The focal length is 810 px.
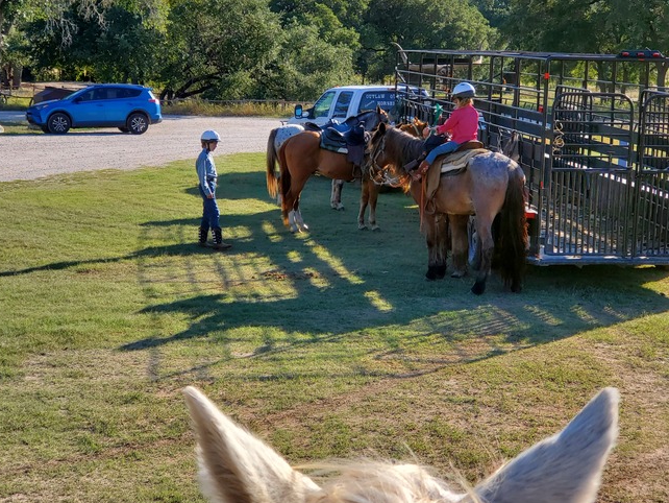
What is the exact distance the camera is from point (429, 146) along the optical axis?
408 inches

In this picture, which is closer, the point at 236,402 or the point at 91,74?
the point at 236,402

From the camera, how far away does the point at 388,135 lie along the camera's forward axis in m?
11.6

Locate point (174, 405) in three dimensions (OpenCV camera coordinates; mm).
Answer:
(-1156, 1110, 5844)

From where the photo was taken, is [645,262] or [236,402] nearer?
[236,402]

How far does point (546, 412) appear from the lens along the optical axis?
587cm

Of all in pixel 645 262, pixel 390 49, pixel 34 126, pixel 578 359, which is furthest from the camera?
pixel 390 49

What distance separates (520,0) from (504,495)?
35.2 m

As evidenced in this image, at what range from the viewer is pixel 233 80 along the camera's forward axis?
3937 cm

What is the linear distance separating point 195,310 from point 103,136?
19.7 meters

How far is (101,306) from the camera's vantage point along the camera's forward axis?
8.39 m

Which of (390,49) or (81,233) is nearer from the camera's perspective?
(81,233)

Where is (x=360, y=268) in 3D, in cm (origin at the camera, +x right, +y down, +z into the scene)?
(33, 22, 1039)

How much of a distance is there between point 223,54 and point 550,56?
32808 millimetres

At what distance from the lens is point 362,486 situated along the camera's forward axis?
1209 millimetres

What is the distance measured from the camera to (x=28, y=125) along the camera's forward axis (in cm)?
2871

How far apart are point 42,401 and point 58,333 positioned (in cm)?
159

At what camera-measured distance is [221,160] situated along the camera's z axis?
69.4 ft

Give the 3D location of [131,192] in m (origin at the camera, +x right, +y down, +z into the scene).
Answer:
(-4.04, -1.17, 15.96)

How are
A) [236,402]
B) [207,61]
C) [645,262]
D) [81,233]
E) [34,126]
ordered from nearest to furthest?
[236,402] < [645,262] < [81,233] < [34,126] < [207,61]

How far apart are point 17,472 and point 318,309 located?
4.18 meters

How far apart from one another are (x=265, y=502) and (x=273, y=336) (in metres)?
6.39

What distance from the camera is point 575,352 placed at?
285 inches
